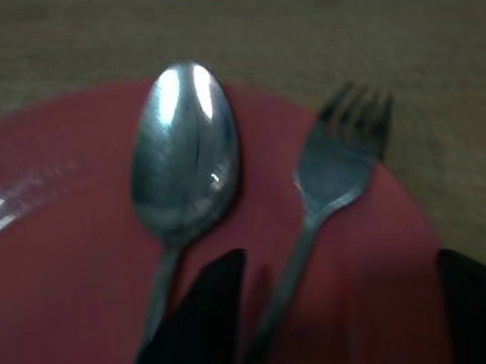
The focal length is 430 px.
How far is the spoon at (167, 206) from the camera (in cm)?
13.3
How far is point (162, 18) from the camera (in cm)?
18.7
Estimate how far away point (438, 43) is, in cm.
16.0
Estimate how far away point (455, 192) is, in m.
0.128
